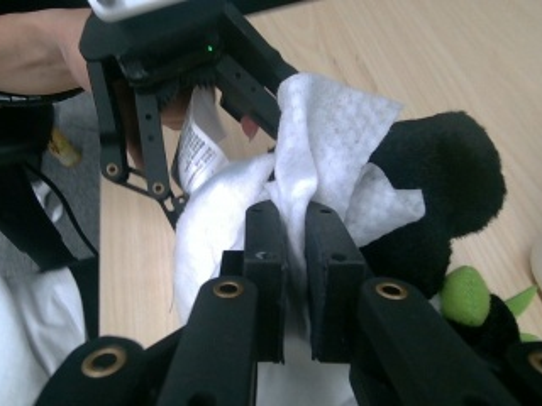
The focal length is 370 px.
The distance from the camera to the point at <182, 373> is 4.9 cm.
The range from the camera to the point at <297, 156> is 10.4 cm.
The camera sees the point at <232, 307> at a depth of 6.3 cm.
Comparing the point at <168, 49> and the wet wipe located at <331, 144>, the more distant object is the point at <168, 49>.
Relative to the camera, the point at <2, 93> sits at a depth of 27.0 cm.
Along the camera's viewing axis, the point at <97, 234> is 107.0 cm out.
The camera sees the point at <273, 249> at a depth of 7.9 cm.
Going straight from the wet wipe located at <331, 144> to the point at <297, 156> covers 1.6 cm.
